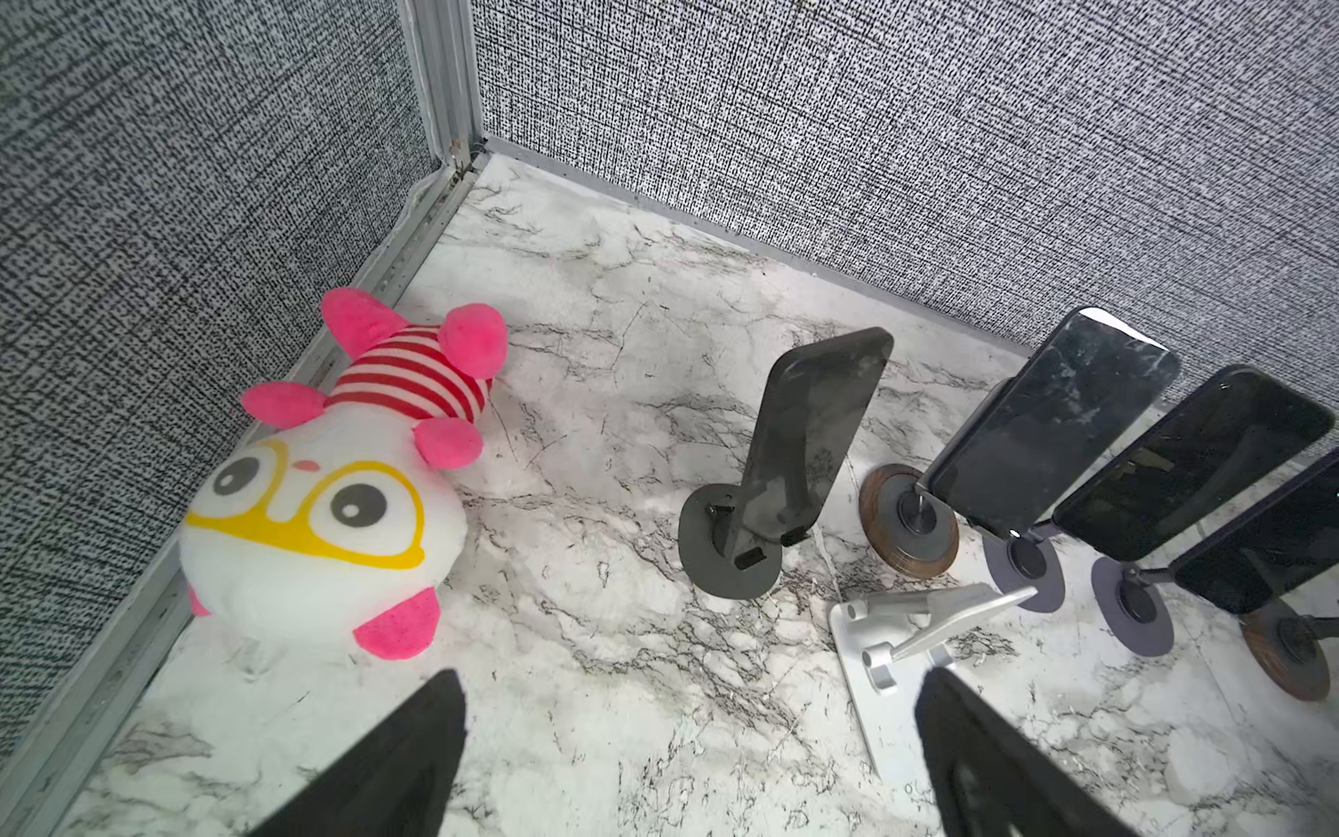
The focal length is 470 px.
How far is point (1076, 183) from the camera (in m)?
0.44
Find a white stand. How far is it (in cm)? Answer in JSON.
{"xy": [890, 652], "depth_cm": 30.4}
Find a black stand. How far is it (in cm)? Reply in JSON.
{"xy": [1132, 605], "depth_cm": 42.5}
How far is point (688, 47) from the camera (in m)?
0.41
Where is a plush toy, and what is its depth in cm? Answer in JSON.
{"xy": [323, 533], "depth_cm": 21.5}
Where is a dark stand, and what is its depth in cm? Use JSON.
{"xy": [736, 521], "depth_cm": 26.5}
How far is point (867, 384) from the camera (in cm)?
23.7
